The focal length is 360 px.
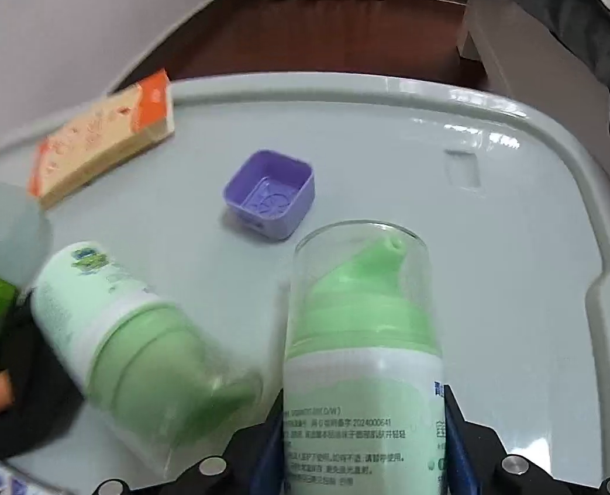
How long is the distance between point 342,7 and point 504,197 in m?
1.525

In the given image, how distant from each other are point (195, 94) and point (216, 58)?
3.457ft

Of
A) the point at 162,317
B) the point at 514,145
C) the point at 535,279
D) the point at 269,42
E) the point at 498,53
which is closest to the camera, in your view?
the point at 162,317

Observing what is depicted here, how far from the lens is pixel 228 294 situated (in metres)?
0.145

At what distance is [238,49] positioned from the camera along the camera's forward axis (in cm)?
111.1

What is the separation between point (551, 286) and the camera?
133 millimetres

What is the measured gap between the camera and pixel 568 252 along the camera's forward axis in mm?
142

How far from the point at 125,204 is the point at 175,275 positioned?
0.062 m

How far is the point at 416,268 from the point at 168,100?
7.16 inches

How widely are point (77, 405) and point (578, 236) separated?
254 mm

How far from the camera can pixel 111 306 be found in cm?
10.5

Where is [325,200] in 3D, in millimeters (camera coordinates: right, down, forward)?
(9, -22, 166)

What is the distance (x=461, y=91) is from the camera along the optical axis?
205mm

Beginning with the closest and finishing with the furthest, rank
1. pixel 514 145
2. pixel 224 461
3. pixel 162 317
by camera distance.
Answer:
pixel 224 461 → pixel 162 317 → pixel 514 145

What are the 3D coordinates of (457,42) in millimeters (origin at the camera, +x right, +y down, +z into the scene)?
(467, -720, 997)

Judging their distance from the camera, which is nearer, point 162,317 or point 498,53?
point 162,317

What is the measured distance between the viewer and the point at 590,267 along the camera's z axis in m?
0.137

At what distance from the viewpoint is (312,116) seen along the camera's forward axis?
0.203 metres

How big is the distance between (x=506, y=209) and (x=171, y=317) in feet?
0.509

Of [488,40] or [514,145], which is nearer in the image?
[514,145]

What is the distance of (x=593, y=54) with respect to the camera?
191 millimetres

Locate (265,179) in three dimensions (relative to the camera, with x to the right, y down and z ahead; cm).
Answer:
(-1.8, -3.0, 15.4)

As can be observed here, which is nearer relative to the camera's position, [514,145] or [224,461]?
[224,461]
